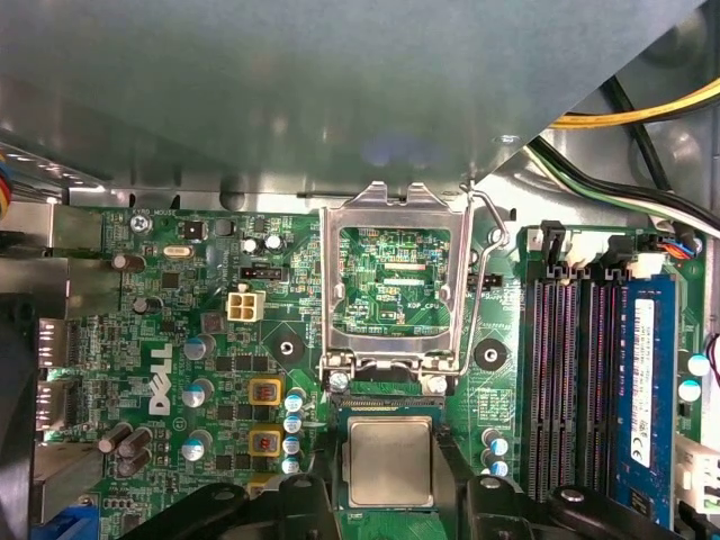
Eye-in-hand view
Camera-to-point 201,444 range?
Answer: About 156 millimetres
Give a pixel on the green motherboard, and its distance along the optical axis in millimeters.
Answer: 156,326, 165 millimetres
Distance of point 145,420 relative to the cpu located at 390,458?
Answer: About 92 millimetres
